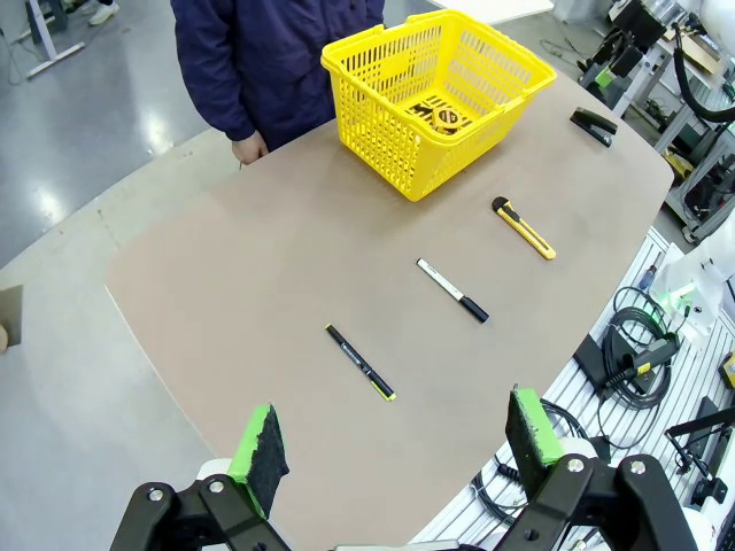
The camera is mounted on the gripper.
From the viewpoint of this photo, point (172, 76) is 2.075 m away.
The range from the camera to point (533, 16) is 3.088 m.
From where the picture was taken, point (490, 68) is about 0.707 m away.
